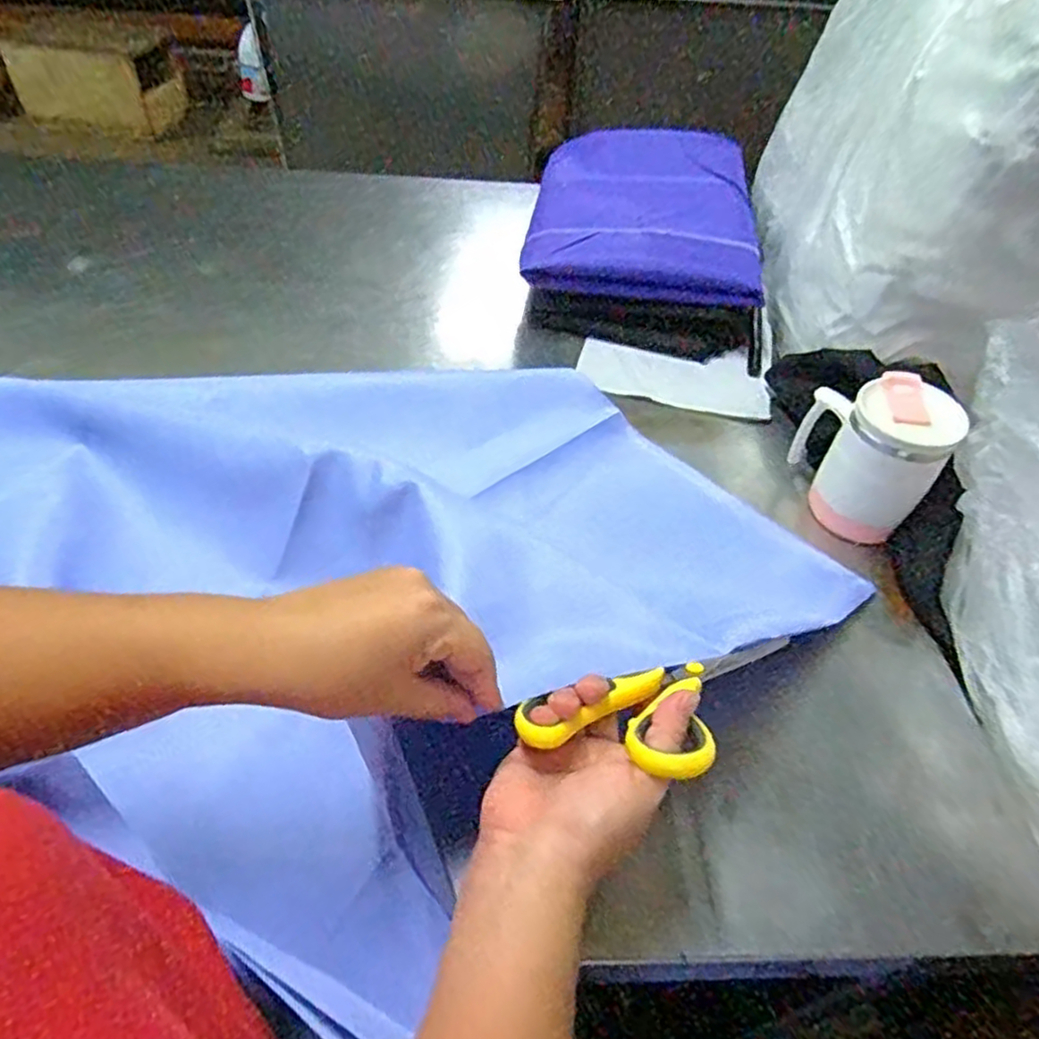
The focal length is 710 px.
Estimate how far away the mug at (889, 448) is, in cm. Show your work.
Edge pixels: (919, 376), (820, 524)
Actual span: about 16.2 cm
Span in the image = sqrt((919 - 820)^2 + (524 - 376)^2) = 178 px
Distance from the camera = focal length * actual span / span in the image = 710 * 16.2 / 178 = 64.6 cm
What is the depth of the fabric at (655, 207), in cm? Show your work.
Edge pixels: (521, 249), (760, 248)
Actual span: about 30.1 cm
Span in the image = sqrt((760 - 521)^2 + (249 - 248)^2) = 239 px
Distance from the camera = focal length * actual span / span in the image = 710 * 30.1 / 239 = 89.4 cm
